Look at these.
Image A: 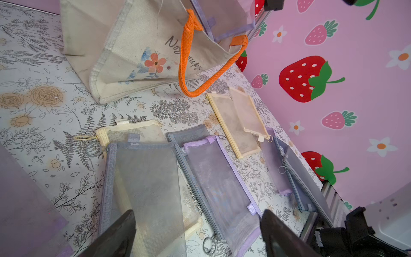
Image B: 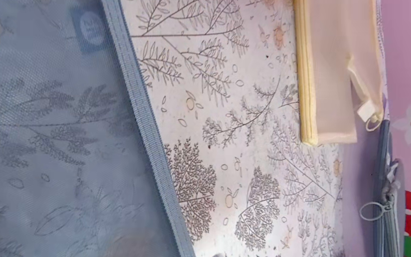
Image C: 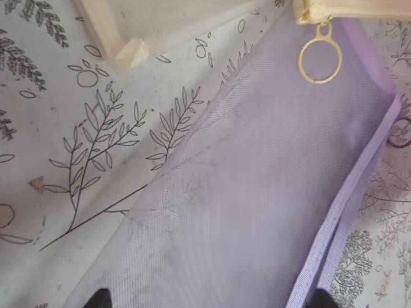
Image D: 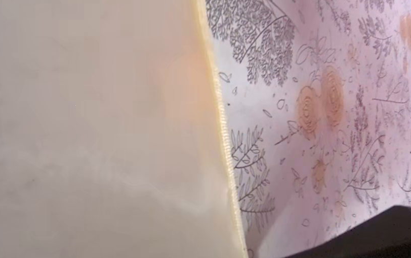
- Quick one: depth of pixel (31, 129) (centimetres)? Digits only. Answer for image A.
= 22.0
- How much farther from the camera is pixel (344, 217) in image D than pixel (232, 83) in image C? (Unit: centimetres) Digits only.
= 7.3
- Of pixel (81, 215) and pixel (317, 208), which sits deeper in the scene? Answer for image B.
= pixel (317, 208)
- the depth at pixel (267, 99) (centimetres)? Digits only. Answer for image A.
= 71.6
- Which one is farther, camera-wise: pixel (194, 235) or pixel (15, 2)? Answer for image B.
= pixel (194, 235)
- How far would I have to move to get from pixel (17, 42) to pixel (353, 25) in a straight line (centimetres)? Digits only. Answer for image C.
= 20.6
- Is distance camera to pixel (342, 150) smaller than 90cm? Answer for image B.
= yes
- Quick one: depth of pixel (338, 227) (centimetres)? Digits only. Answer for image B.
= 41.8
